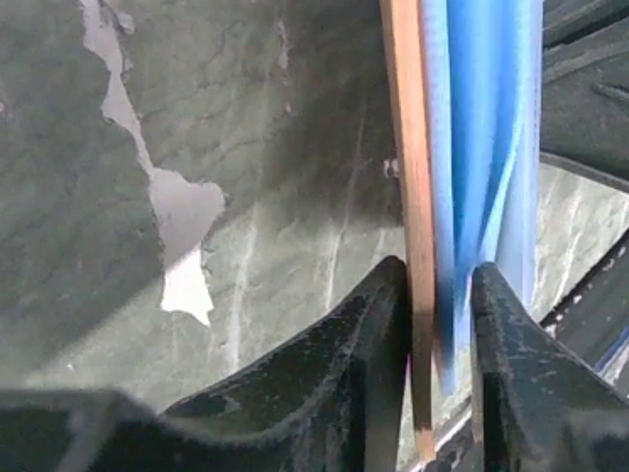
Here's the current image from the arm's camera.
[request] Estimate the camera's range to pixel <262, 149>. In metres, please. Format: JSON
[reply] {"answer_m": 0.165}
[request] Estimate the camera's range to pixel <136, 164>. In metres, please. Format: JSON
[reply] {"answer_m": 0.146}
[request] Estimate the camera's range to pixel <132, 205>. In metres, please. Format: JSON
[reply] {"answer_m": 0.149}
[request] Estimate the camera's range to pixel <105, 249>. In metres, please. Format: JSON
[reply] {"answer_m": 0.149}
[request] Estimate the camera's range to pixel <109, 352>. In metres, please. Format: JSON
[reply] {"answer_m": 0.159}
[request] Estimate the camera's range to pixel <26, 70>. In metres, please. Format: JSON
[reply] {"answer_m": 0.128}
